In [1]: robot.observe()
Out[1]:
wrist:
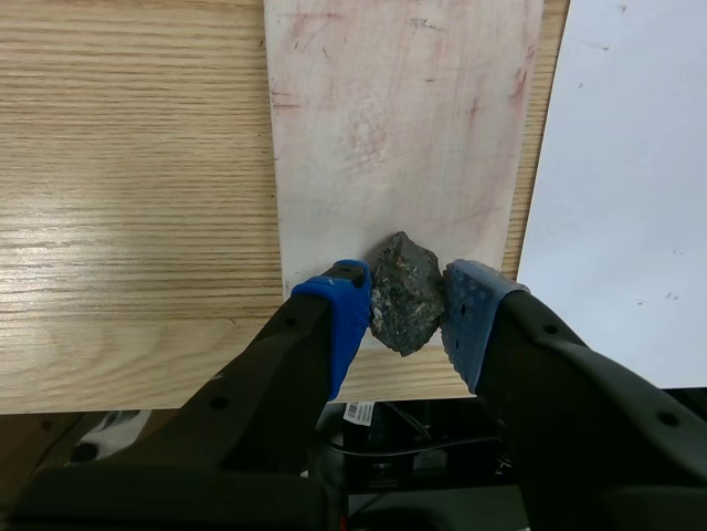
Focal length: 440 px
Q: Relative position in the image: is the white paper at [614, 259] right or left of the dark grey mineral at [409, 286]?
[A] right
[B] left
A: A
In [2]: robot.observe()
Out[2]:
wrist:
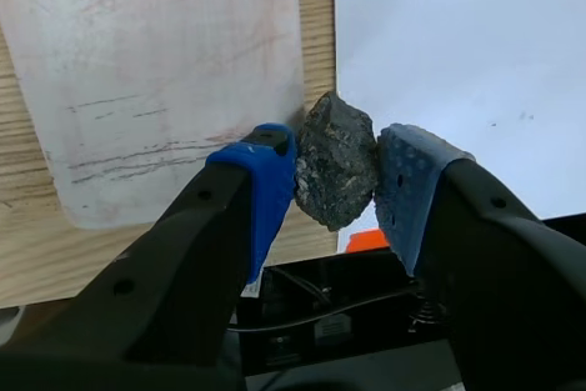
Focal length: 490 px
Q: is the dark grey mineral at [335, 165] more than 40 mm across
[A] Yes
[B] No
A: B
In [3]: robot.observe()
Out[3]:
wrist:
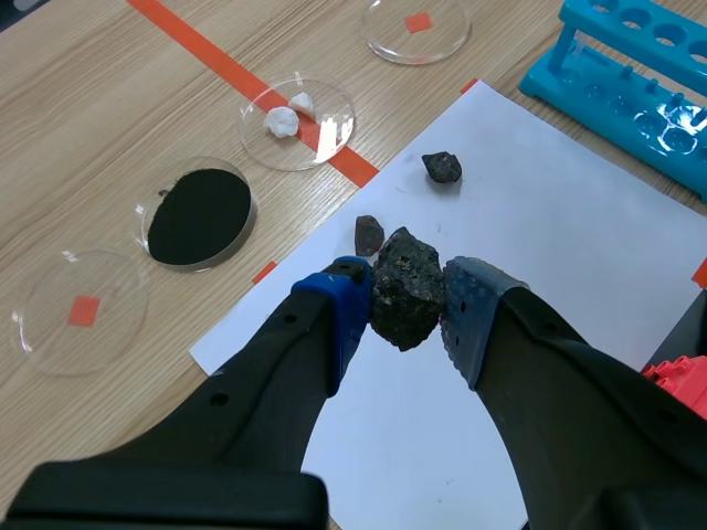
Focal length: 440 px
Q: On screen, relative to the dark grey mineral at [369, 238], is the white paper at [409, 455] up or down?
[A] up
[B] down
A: B
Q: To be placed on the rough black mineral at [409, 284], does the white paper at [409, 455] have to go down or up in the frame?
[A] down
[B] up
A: B
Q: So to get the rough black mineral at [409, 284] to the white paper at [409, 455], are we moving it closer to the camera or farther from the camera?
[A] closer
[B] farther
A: B
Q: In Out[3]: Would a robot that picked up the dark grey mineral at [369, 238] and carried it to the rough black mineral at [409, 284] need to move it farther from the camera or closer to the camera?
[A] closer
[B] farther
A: A
